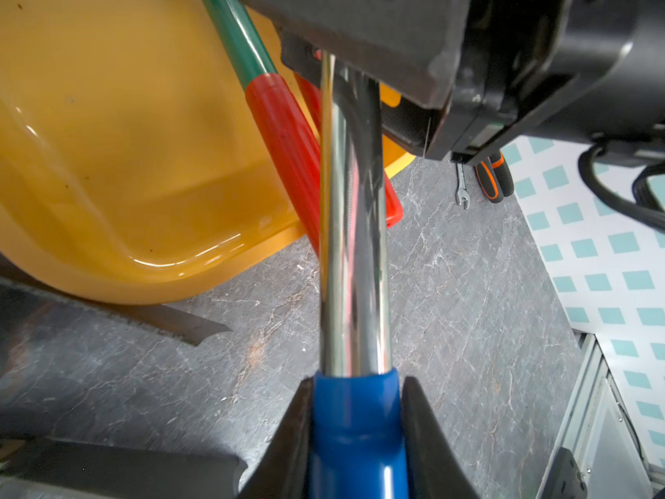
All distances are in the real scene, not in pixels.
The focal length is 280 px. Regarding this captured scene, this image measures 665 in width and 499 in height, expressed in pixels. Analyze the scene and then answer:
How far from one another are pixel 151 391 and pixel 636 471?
2.416 feet

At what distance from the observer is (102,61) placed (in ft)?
0.62

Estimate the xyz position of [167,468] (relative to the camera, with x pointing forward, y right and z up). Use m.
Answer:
(0.156, -0.085, -0.106)

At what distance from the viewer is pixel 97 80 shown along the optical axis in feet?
0.61

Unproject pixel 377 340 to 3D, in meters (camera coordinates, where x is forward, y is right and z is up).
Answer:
(0.083, 0.014, -0.025)

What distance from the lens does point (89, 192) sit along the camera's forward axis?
17.2cm

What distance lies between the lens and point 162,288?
0.12 metres

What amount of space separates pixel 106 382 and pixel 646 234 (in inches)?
23.75

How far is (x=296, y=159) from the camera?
5.39 inches

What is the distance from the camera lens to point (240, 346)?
0.20 meters

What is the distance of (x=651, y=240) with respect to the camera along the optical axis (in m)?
0.35

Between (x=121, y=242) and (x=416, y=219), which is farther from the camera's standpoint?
(x=416, y=219)

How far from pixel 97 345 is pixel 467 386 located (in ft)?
1.04

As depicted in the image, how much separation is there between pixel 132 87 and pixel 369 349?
0.22 metres

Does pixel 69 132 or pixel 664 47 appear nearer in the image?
pixel 664 47

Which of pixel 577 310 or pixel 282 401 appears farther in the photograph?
pixel 577 310

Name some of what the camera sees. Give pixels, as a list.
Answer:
- small hoe (355, 259)

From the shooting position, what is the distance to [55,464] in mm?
137
